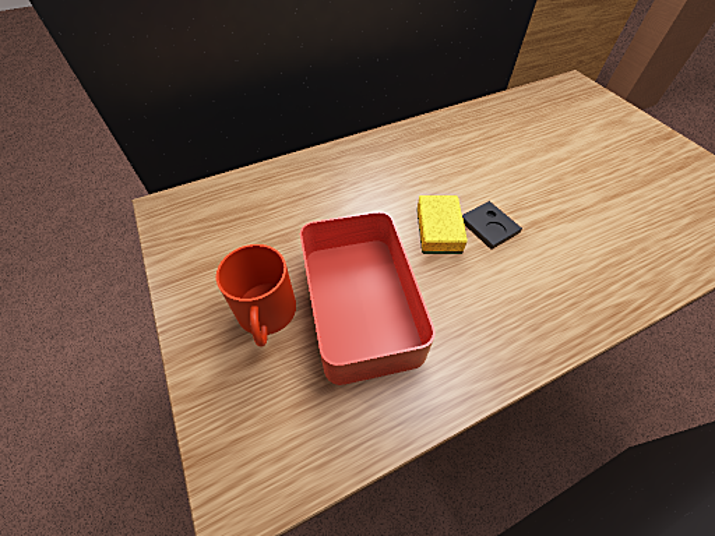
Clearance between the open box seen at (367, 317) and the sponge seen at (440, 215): 4.8 cm
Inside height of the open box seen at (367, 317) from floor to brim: 6.7 cm
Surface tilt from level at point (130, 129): 90°
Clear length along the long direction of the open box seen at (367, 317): 21.9 cm
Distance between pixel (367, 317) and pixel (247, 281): 18.2 cm
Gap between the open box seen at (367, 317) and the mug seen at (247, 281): 2.3 cm
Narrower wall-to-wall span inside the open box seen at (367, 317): 13.4 cm
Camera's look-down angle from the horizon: 55°
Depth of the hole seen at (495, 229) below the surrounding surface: 0.4 cm
